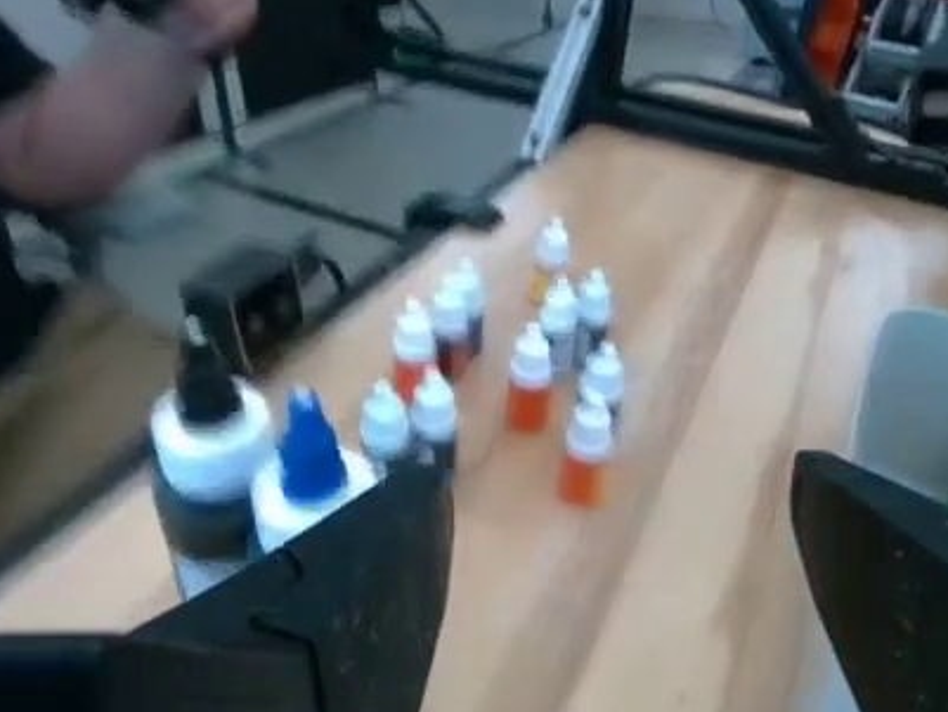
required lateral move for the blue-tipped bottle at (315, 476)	left
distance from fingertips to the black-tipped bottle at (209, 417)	12 cm
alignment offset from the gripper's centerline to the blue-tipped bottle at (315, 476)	left by 6 cm, then down by 3 cm
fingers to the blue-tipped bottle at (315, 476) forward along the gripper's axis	5 cm
